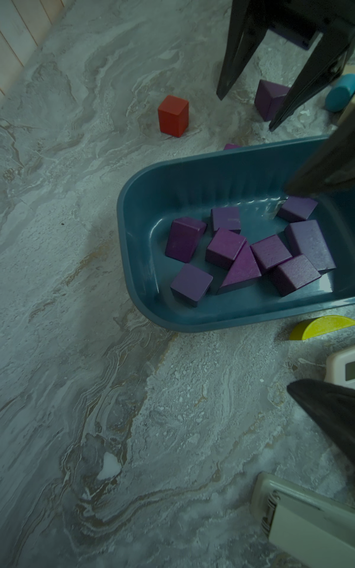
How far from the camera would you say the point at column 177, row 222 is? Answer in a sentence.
It's roughly 21.7 centimeters from the lens.

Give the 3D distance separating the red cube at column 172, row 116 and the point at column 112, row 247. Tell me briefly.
Straight line: 18.8 centimeters.

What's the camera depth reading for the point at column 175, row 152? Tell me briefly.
27.7 centimeters from the camera.

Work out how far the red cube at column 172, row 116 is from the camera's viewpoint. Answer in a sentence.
It's about 26.0 centimeters away.

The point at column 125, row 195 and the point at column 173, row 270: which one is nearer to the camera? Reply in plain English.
The point at column 125, row 195, by the look of it.

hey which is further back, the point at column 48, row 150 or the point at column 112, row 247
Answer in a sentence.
It would be the point at column 48, row 150.

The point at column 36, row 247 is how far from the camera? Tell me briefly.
Approximately 24.2 centimeters.

